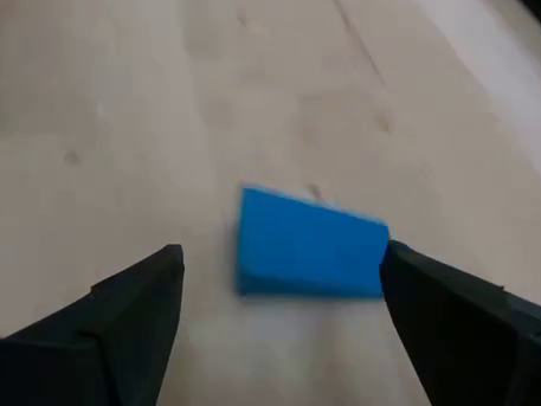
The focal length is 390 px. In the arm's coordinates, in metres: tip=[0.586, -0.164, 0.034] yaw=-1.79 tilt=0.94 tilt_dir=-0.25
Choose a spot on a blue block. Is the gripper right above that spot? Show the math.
Blue block: at (309, 245)
Where the gripper would land: (283, 273)
Offset right in the image ≈ 0.010 m
Offset up in the image ≈ 0.010 m
Image right, in the arm's axes = (cos(yaw), sin(yaw)) = (cos(-1.79), sin(-1.79)) = (-0.217, -0.976)
Image up, in the arm's axes = (-sin(yaw), cos(yaw)) = (0.976, -0.217)
Move = offset right × image right + offset up × image up = 0.010 × (-0.217, -0.976) + 0.010 × (0.976, -0.217) = (0.008, -0.012) m
Target = tip + move = (0.586, -0.164) + (0.008, -0.012) = (0.594, -0.176) m
Length of the move = √(0.008² + (-0.012)²) = 0.014 m
Lined up (within 0.02 m)? 0.014 < 0.02, so yes
